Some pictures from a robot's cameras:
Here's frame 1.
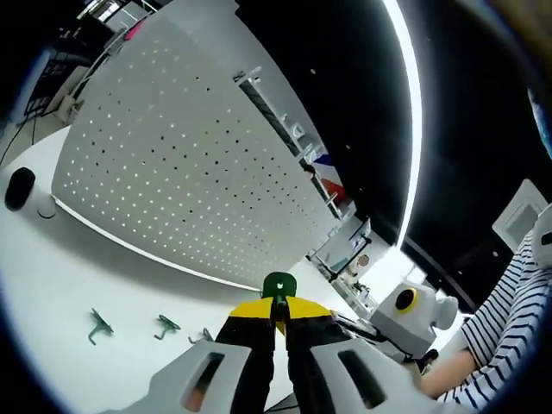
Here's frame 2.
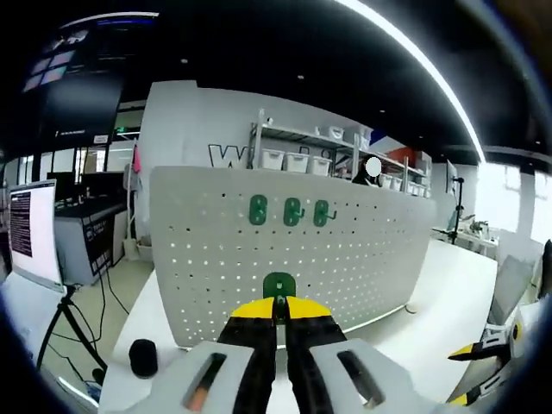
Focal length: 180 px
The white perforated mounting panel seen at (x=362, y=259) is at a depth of 34.4 cm.
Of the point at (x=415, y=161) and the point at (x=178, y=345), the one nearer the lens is the point at (x=178, y=345).
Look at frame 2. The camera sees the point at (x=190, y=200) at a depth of 23.7 cm.
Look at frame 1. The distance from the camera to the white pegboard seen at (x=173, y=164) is 25.8 cm.
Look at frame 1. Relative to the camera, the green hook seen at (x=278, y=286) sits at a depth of 12.6 cm.
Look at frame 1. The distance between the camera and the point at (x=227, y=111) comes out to 25.6 cm.
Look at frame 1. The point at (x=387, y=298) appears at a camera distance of 15.9 cm.
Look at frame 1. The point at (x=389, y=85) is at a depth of 149.6 cm.
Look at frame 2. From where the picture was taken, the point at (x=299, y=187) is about 27.6 cm away.
